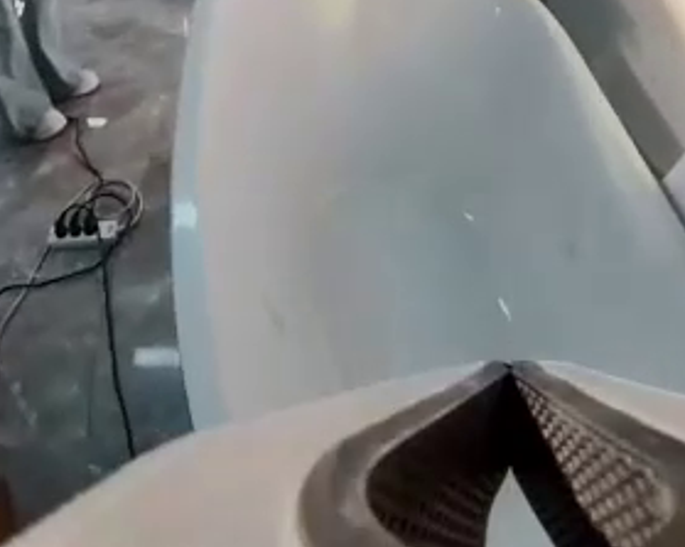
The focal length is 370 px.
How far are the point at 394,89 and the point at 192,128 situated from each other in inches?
20.94

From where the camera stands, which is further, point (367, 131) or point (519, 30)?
point (367, 131)

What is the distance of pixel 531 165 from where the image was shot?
0.66 meters

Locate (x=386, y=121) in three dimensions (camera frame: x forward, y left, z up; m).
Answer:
(0.816, -0.084, 0.345)

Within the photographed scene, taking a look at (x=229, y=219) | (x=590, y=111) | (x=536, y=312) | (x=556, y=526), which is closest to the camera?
(x=556, y=526)

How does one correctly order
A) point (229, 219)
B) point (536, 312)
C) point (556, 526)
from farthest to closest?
point (536, 312), point (229, 219), point (556, 526)

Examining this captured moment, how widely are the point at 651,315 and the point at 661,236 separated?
0.403 ft

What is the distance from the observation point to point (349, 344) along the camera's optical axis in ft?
2.56

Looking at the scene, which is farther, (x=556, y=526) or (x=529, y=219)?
(x=529, y=219)

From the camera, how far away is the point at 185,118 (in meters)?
0.39

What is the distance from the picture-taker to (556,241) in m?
0.62

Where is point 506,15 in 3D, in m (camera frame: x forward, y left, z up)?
(0.626, -0.315, 0.563)

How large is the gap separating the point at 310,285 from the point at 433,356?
11.62 inches

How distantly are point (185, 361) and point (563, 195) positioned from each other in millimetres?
624

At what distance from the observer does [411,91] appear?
30.38 inches

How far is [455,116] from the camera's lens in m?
0.77

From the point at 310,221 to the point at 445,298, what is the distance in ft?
1.13

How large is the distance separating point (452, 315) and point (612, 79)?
0.68 metres

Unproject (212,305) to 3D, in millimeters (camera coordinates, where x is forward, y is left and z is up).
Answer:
(323, 104, -27)

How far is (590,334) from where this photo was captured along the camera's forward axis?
0.56 meters

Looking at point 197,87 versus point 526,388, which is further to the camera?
point 197,87

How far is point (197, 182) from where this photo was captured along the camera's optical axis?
364 mm

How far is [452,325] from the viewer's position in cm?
76.2
